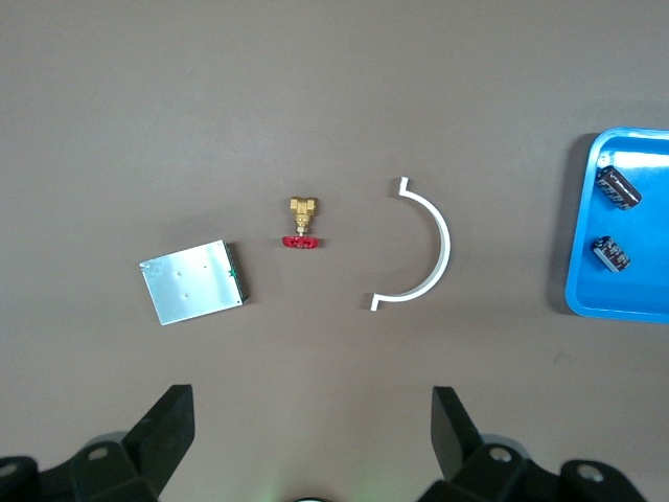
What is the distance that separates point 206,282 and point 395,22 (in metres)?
0.450

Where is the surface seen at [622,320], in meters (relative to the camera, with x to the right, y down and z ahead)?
(0.431, 0.098, 0.608)

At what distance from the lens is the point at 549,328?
2.012 ft

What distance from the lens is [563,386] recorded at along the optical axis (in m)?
0.627

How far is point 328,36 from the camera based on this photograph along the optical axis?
0.559 meters

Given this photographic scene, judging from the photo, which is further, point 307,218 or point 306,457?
point 306,457

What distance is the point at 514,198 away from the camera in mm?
585

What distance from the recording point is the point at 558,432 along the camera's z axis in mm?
640

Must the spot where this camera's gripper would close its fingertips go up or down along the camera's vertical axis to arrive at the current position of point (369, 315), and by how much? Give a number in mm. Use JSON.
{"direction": "down", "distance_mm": 29}

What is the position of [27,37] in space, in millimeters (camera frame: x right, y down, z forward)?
(-441, -311, 574)

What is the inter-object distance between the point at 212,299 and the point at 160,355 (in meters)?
0.150

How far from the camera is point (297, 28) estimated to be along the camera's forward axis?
55.9cm

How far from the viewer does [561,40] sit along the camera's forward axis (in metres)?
0.549

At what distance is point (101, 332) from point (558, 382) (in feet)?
2.378

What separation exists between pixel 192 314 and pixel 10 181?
0.345m

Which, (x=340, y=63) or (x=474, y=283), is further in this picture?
(x=474, y=283)

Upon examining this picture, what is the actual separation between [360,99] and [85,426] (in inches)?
26.94

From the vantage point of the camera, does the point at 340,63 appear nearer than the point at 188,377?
Yes

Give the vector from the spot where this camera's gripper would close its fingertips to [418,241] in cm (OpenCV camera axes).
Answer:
(13.0, -8.4, 43.5)

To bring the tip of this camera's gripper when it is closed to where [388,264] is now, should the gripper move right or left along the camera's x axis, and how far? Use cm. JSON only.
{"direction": "right", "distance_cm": 8.6}

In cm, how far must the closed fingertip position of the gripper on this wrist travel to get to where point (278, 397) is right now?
51.9

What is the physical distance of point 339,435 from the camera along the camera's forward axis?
0.655 meters

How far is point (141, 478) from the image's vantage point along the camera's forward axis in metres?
0.089

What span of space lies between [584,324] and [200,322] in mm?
591

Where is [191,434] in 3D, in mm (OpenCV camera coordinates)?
(-55, 67, 152)
